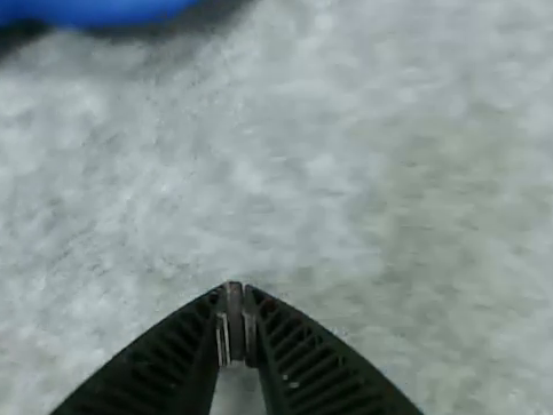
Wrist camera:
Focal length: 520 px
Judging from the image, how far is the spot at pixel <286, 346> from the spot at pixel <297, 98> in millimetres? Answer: 79 millimeters.
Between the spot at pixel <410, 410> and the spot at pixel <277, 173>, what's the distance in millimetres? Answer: 80 millimeters.
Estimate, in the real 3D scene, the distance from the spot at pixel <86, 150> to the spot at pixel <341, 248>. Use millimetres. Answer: 76 millimeters.
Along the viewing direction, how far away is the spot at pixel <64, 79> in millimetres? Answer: 142 millimeters.
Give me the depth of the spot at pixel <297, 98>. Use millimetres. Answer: 155 millimeters.
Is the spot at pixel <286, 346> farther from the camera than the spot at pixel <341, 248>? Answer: No.
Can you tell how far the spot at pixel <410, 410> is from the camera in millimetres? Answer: 87 millimeters.
